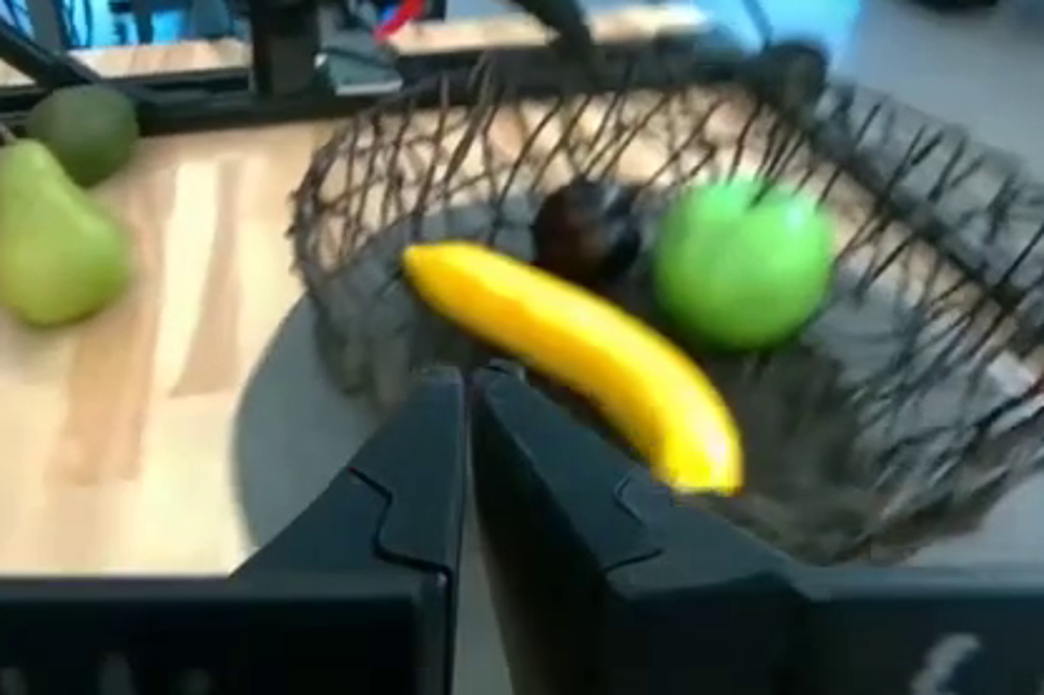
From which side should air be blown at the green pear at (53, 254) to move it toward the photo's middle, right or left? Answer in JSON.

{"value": "left"}

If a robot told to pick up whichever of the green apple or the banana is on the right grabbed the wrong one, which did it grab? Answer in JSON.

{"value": "the banana"}

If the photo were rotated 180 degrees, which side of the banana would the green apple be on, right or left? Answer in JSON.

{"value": "left"}

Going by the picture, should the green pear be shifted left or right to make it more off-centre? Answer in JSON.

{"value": "left"}

